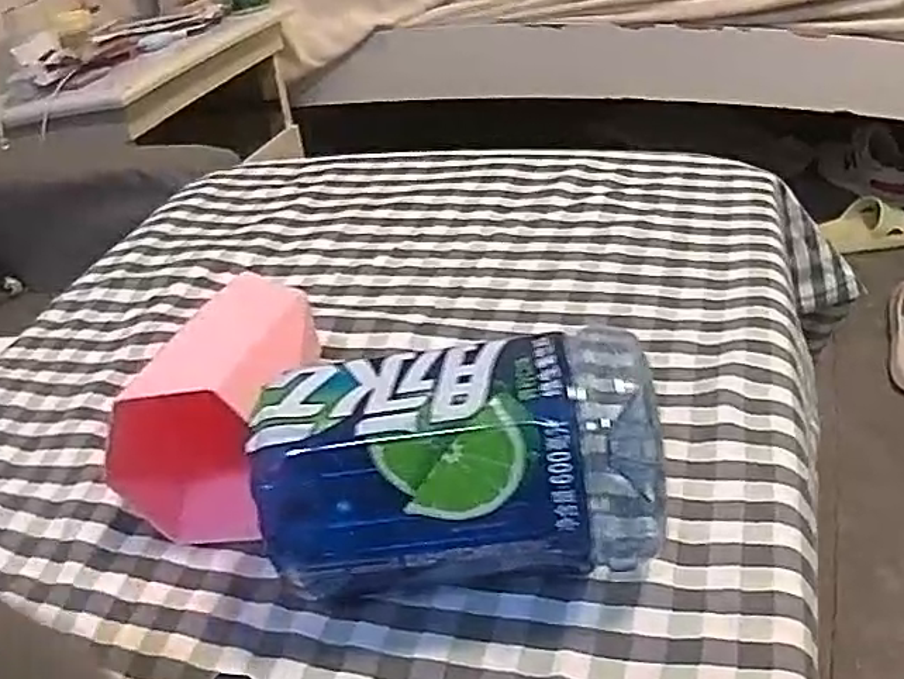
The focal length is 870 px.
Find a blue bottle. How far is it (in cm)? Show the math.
Location: (518, 454)
Endpoints: (252, 487), (661, 444)
Size in the image = sqrt((661 - 252)**2 + (487 - 444)**2) = 411 px
Real size ~ 10.9 cm
Depth = focal length * real size / size in the image = 870 * 10.9 / 411 = 23.1 cm
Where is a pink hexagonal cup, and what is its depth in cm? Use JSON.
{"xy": [183, 416], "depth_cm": 25.3}
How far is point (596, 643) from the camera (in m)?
0.245
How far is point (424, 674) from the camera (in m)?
0.239
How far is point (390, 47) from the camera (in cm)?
140.7
